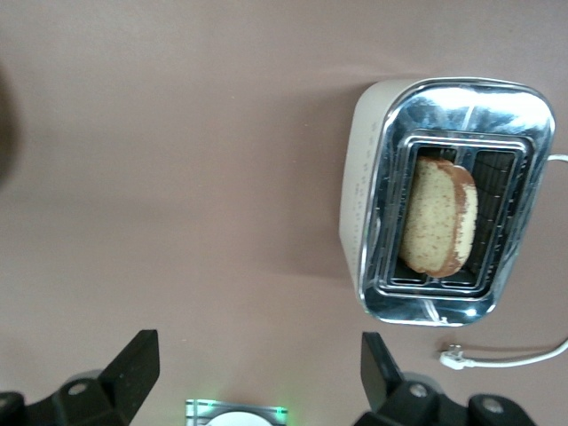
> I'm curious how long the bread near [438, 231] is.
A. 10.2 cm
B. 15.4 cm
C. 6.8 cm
A
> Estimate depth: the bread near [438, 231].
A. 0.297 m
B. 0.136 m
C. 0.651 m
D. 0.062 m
A
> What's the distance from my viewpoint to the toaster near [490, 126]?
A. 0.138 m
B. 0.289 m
B
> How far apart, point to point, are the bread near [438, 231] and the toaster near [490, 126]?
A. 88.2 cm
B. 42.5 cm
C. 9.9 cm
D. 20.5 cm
C
